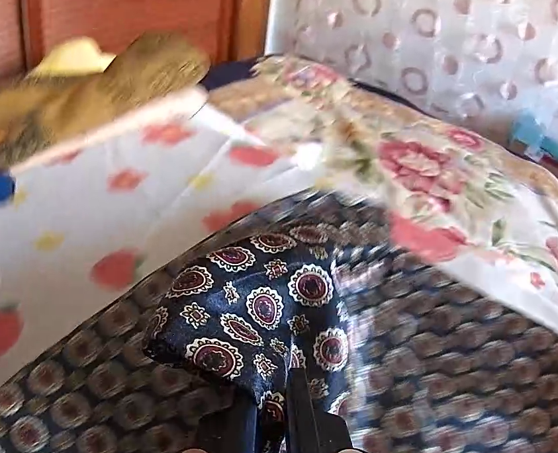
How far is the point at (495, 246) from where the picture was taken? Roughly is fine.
78 cm

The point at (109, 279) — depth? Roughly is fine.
24 cm

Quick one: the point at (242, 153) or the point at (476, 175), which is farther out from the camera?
The point at (476, 175)

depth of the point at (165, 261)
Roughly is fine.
26 cm

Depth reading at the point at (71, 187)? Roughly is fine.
32 cm

